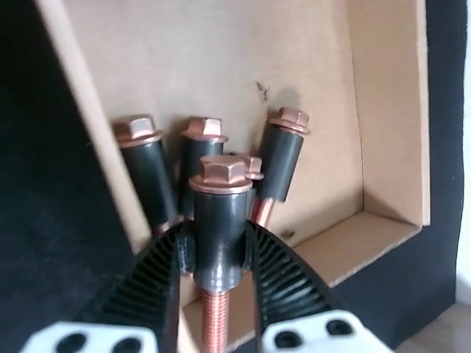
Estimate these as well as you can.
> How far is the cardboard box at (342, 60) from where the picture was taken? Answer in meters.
about 0.209m
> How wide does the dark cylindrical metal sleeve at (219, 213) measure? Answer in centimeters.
about 1.8cm
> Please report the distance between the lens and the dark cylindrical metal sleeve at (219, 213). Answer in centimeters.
about 11.5cm
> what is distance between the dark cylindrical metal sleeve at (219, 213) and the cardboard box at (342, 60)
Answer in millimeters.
about 146mm
